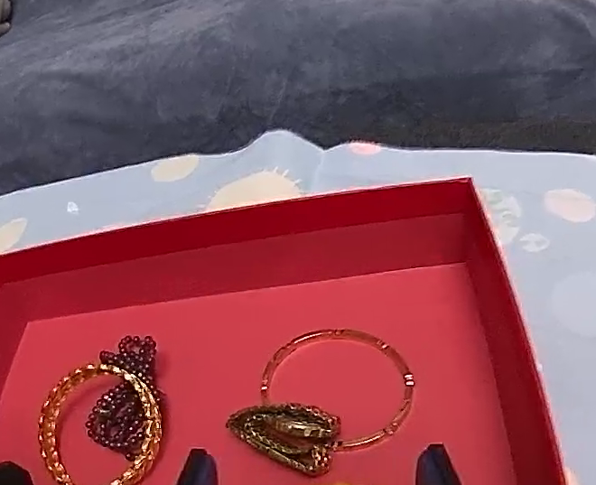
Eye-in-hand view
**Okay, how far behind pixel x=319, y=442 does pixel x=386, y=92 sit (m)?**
0.536 meters

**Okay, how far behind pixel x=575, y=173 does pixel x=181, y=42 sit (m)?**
0.461 meters

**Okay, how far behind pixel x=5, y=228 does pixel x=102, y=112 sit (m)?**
0.405 meters

